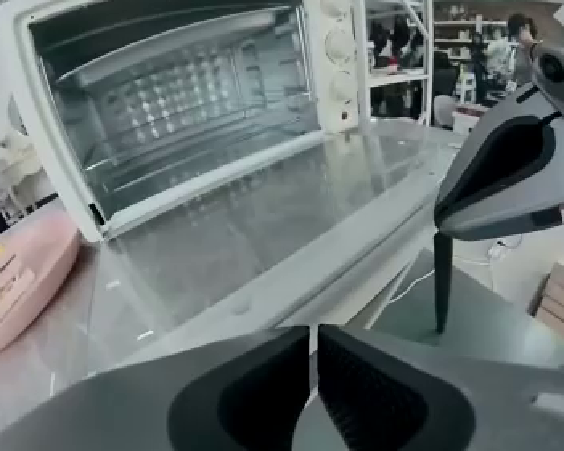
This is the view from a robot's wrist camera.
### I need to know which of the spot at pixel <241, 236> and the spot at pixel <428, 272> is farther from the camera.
spot at pixel <428, 272>

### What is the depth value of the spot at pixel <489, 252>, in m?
1.250

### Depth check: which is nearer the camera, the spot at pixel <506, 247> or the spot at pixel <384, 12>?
spot at pixel <384, 12>

